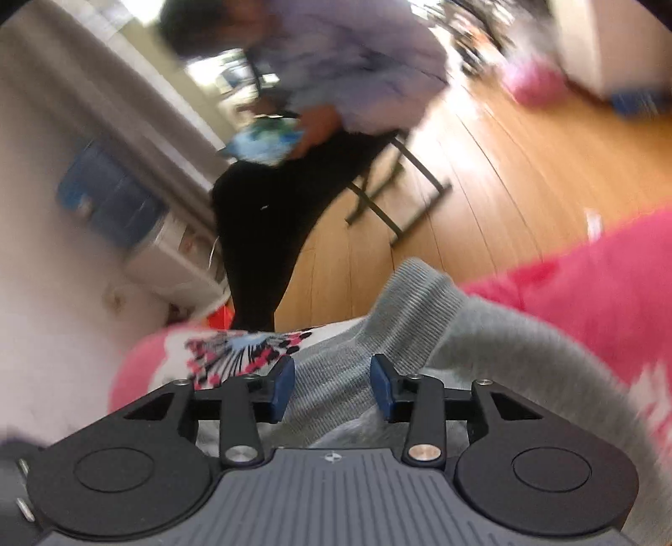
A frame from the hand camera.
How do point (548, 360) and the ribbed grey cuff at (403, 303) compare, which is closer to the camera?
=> Point (548, 360).
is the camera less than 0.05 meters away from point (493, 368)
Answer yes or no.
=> No.
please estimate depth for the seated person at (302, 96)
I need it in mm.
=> Approx. 553 millimeters.
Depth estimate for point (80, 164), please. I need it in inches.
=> Approx. 27.3 inches.
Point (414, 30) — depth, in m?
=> Approx. 0.388 meters.
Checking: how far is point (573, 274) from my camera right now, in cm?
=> Approx. 14.9 centimeters.
